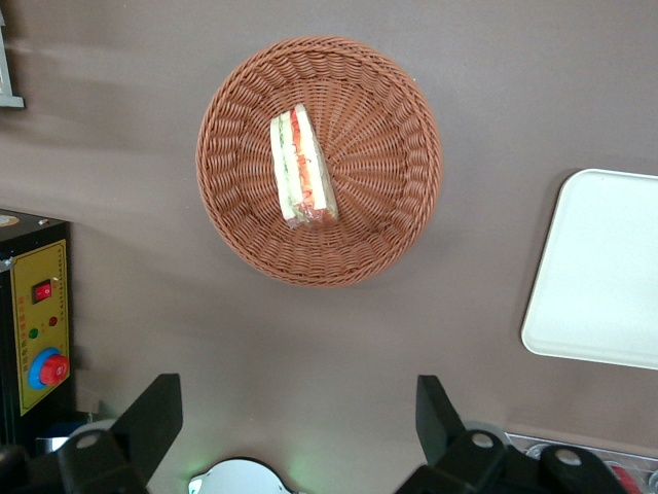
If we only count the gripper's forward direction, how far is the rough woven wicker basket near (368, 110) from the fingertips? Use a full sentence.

For the fingertips to be even with the rough woven wicker basket near (368, 110), the arm must advance 0.356 m.

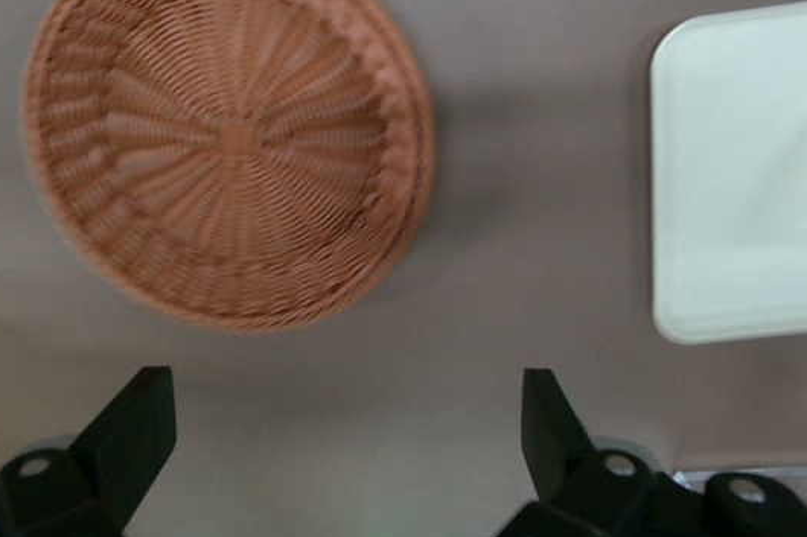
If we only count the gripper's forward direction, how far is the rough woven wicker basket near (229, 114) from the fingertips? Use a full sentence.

For the fingertips to be even with the rough woven wicker basket near (229, 114), the arm must advance 0.298 m.

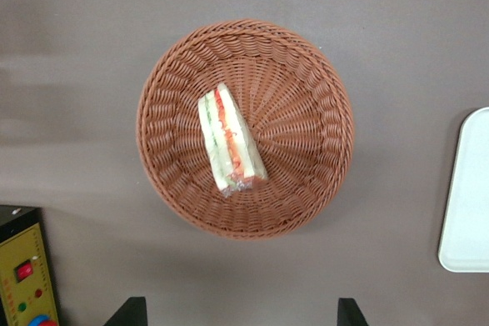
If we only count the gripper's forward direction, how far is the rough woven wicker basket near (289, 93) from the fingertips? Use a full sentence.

For the fingertips to be even with the rough woven wicker basket near (289, 93), the arm must advance 0.314 m.

